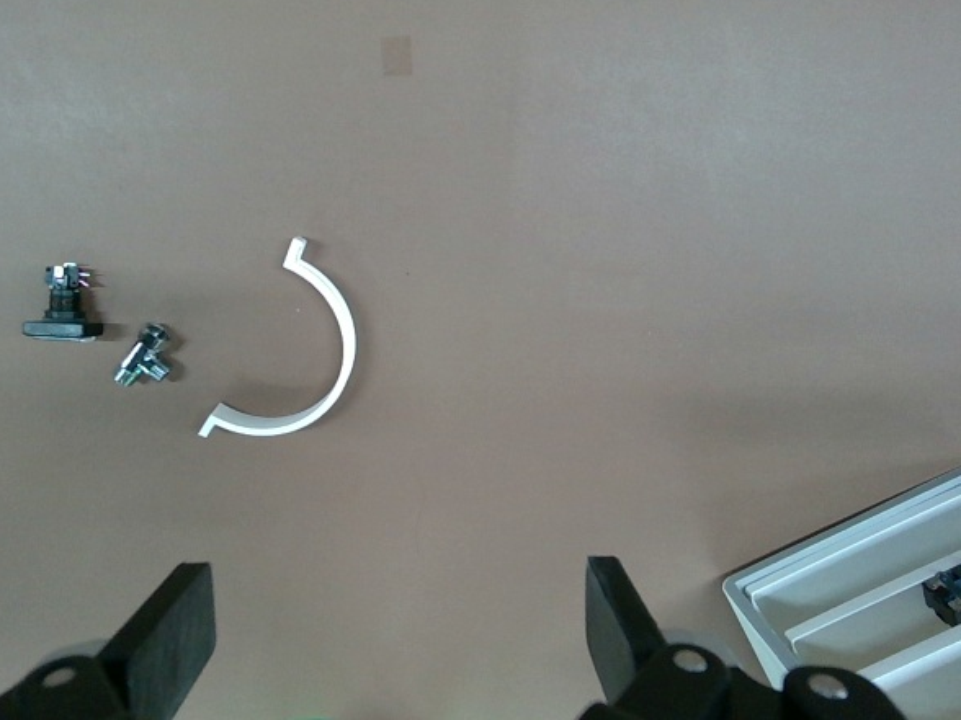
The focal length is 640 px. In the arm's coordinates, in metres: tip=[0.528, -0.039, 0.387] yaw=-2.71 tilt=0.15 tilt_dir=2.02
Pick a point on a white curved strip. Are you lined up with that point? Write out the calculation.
White curved strip: pixel (347, 340)
Spot straight below the gripper: (429, 300)
Error right in the image ≈ -0.071 m
Error up in the image ≈ -0.031 m
Image right, in the arm's axes = (cos(yaw), sin(yaw)) = (cos(-2.71), sin(-2.71)) = (-0.908, -0.418)
Image up, in the arm's axes = (-sin(yaw), cos(yaw)) = (0.418, -0.908)
Move = error right × image right + error up × image up = -0.071 × (-0.908, -0.418) + (-0.031) × (0.418, -0.908) = (0.052, 0.058) m
Target = tip + move = (0.528, -0.039) + (0.052, 0.058) = (0.580, 0.019) m
Length of the move = √(0.052² + 0.058²) = 0.078 m
Lined up (within 0.02 m)? 0.078 ≥ 0.02, so no
